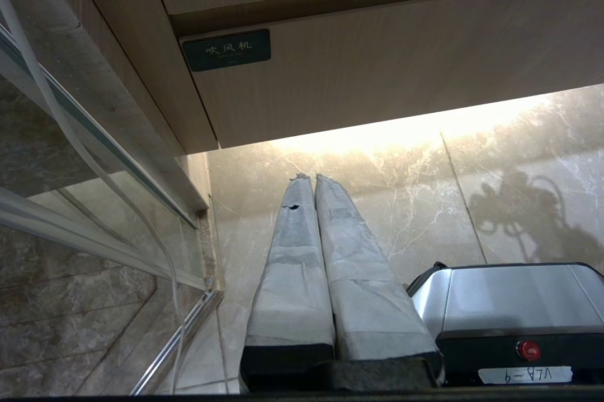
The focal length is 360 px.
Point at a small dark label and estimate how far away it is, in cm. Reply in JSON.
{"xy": [225, 49], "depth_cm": 37.6}
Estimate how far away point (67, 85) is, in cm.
26.6
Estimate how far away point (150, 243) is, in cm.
39.6
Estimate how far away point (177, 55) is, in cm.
36.6
